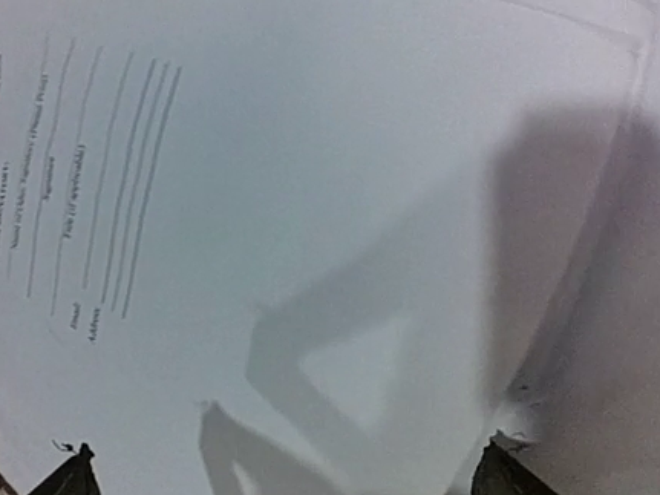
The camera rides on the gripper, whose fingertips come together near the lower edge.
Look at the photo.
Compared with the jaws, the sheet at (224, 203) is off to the left.
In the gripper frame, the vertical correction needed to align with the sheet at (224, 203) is 3.9 cm up.
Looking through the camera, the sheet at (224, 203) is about 12.2 cm away.
